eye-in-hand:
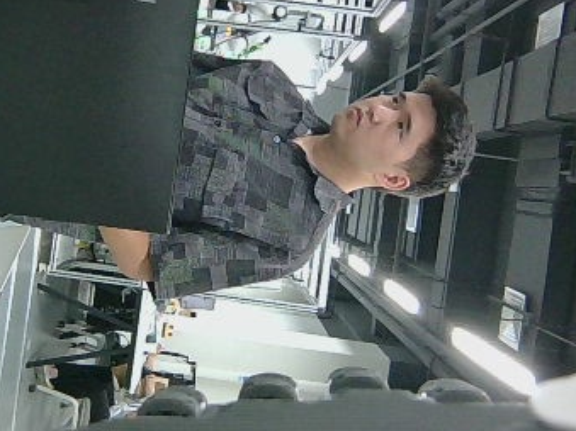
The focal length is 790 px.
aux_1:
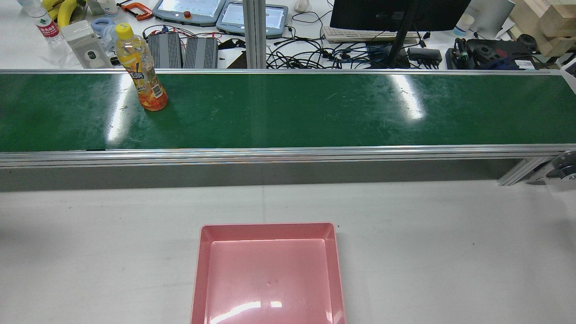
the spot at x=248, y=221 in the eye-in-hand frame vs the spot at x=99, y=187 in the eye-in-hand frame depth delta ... 411 millimeters
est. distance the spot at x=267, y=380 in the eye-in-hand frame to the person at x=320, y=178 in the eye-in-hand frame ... 1095 millimeters
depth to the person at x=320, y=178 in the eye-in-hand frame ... 1236 millimeters
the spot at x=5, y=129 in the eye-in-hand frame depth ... 748 millimeters
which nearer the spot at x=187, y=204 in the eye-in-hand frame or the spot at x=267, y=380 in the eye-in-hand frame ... the spot at x=267, y=380 in the eye-in-hand frame
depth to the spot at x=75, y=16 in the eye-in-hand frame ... 739 millimeters
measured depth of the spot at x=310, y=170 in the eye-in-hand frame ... 1237 millimeters
